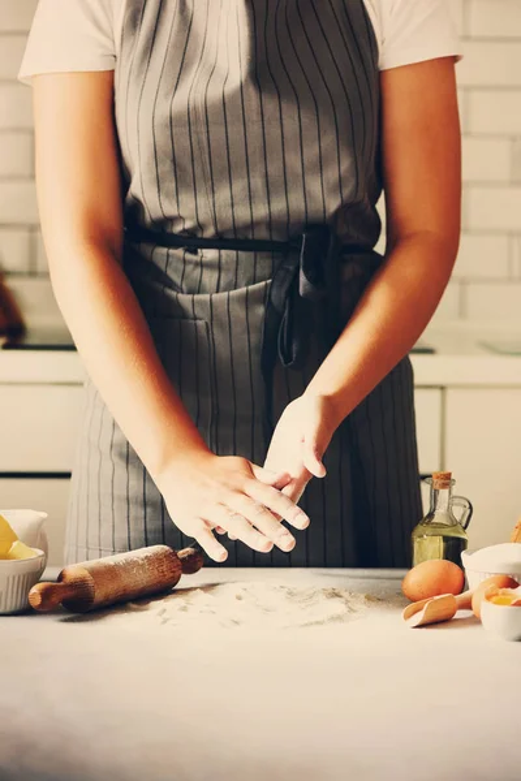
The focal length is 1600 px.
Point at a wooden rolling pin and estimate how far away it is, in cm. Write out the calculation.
Location: (116, 579)
Edge pixels: (29, 602), (202, 557)
Apparent size = √((202 − 29)² + (602 − 557)²) = 179 px
Physical size ≈ 16.4 cm
Distance = focal length × physical size / apparent size = 1600 × 16.4 / 179 = 146.6 cm
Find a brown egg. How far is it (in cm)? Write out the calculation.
Location: (433, 579)
Edge pixels: (401, 586), (463, 573)
Apparent size = √((463 − 401)² + (586 − 573)²) = 63 px
Physical size ≈ 5.9 cm
Distance = focal length × physical size / apparent size = 1600 × 5.9 / 63 = 149.8 cm
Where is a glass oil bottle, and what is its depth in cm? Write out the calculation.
Location: (442, 523)
Edge pixels: (436, 557), (451, 473)
Apparent size = √((451 − 436)² + (557 − 473)²) = 85 px
Physical size ≈ 8.5 cm
Distance = focal length × physical size / apparent size = 1600 × 8.5 / 85 = 160.0 cm
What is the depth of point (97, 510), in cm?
172.5
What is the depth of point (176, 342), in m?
1.736
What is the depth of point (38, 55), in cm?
170.4
